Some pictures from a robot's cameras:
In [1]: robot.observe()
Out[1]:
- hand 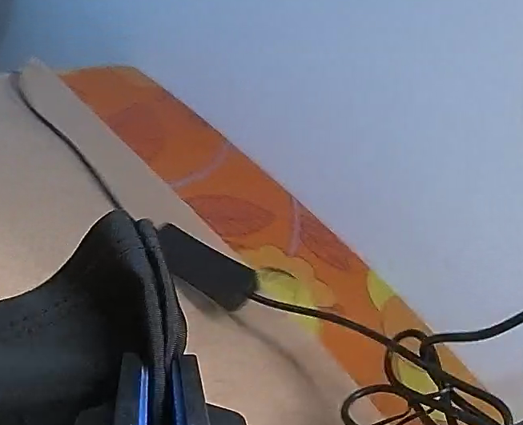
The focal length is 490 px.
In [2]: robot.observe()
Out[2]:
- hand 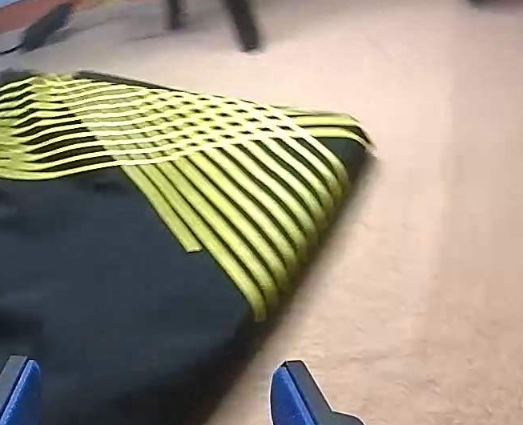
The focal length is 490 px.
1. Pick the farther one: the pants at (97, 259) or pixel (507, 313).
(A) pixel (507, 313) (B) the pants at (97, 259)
(B)
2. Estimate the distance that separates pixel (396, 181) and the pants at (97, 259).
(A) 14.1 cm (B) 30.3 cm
(A)
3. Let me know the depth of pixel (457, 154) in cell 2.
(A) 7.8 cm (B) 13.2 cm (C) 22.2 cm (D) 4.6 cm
(C)
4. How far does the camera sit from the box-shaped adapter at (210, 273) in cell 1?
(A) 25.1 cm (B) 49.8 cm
(A)
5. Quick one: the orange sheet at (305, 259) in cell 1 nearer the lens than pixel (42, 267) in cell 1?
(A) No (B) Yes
(A)
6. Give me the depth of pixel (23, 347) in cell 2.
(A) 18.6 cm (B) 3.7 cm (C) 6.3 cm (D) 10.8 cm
(A)
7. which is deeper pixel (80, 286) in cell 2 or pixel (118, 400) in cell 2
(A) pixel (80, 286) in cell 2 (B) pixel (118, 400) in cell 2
(A)
